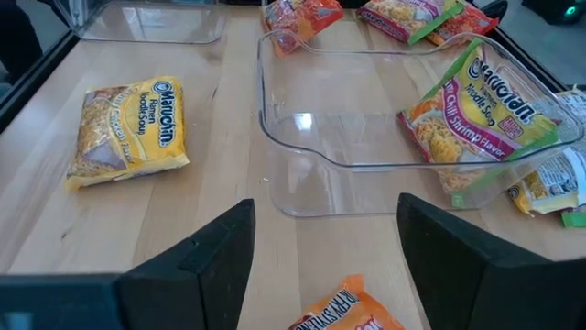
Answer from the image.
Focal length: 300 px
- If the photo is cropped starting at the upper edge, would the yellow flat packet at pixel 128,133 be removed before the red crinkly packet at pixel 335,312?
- yes
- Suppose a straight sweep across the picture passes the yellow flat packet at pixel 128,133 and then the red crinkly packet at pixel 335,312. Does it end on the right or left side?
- right
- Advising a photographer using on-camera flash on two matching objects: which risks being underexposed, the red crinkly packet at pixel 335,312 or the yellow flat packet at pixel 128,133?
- the yellow flat packet
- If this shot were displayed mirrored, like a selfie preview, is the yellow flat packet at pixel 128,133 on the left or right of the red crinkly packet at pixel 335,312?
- right
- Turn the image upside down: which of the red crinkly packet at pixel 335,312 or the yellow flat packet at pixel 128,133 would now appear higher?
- the red crinkly packet
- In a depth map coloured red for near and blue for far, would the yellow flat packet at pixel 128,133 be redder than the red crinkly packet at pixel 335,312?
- no
